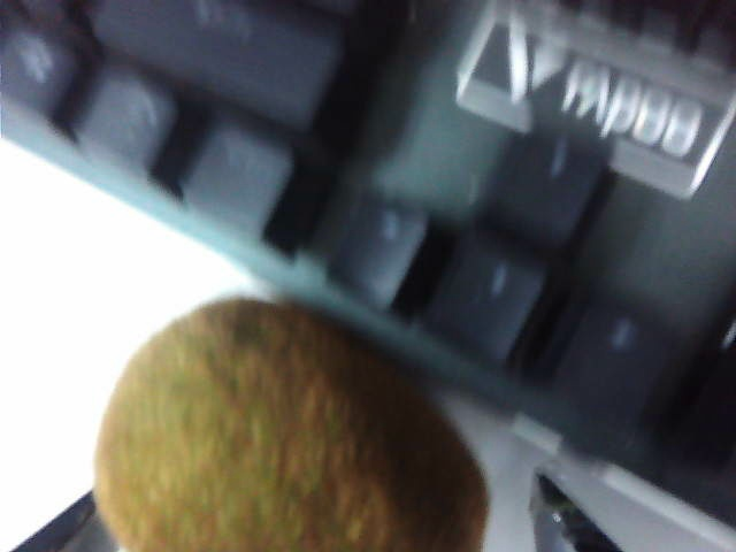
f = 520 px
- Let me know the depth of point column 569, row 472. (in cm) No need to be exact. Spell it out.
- twelve centimetres
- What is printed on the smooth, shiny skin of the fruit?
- Its skin is fuzzy, with no visible print.
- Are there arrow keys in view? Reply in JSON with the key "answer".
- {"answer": "yes"}
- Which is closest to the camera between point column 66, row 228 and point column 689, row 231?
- point column 689, row 231
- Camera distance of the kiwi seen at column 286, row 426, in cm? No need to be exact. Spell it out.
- eight centimetres
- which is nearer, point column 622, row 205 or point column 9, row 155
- point column 622, row 205
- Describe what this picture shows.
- A blurry close-up shows a fuzzy brown kiwi on a white surface beside a dark computer keyboard with a silvery logo badge.
